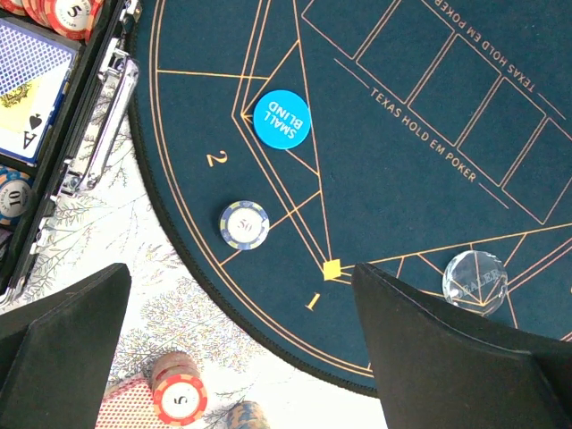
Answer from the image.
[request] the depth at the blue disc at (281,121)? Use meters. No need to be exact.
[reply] It's about 0.33 meters away.
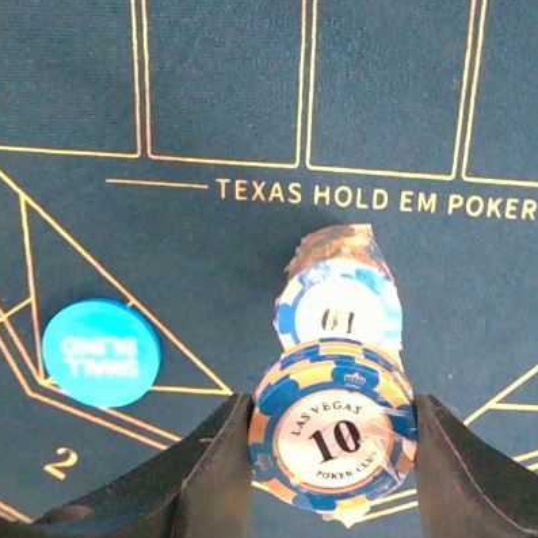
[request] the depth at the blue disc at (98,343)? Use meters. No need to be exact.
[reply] It's about 0.25 meters away.
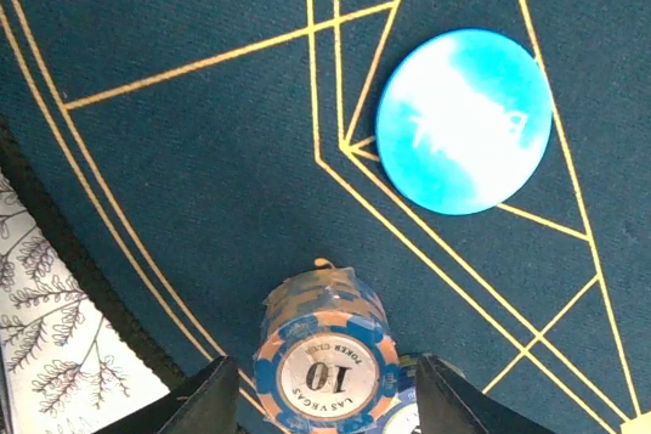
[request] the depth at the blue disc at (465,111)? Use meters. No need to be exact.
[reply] It's about 0.14 meters away.
